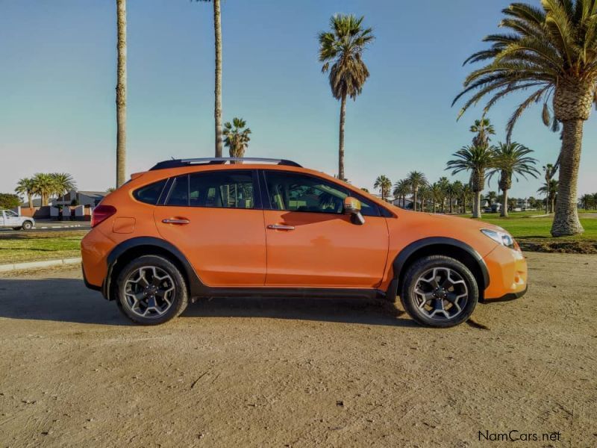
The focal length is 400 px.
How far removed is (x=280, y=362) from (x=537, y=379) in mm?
1902

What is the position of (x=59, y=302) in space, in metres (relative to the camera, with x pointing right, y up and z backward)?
(-3.25, -1.07, -5.49)

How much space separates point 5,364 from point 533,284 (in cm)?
697

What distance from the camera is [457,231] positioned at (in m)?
4.20

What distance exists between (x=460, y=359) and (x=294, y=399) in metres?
1.51

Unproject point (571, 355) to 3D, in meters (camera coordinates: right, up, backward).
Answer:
(2.28, -1.10, -3.38)

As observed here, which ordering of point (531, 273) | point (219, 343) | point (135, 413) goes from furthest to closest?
1. point (531, 273)
2. point (219, 343)
3. point (135, 413)

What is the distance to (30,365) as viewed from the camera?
3.25 m

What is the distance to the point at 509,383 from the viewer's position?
2867 millimetres

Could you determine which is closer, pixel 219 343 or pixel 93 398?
pixel 93 398

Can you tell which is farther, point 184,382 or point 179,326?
point 179,326

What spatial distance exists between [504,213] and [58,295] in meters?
63.9

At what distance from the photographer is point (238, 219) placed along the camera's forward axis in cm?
430

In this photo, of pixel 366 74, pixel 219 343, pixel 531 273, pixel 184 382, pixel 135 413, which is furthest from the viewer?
pixel 366 74

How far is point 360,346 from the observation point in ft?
11.9

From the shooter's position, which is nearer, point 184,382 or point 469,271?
point 184,382

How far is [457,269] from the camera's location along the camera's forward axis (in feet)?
13.5

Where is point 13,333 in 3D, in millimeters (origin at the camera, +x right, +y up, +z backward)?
(-2904, -1115, -4125)

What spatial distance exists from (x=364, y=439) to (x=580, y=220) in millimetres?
35694

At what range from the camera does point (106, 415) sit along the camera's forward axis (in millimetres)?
2438

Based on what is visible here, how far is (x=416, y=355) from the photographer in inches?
135

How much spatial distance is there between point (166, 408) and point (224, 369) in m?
0.64

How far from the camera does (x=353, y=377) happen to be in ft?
9.77
